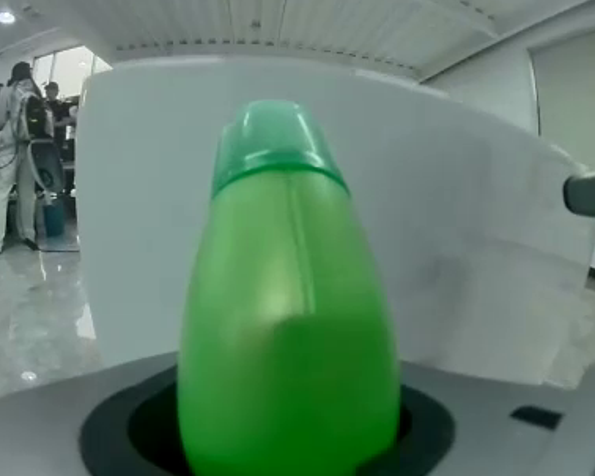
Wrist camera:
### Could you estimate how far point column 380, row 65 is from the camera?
About 3.61 metres.

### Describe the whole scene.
A green bottle with a translucent green cap stands close to the camera, with its base in a dark round opening. Behind it is a large plain white panel. On the left, people stand on a shiny floor in a bright room with a white ceiling.

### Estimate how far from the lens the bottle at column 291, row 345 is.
About 0.07 metres.

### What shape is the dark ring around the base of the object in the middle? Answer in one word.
Round

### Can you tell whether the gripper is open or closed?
No, its jaws can't be seen clearly enough to tell.

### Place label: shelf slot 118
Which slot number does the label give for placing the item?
Slot 118

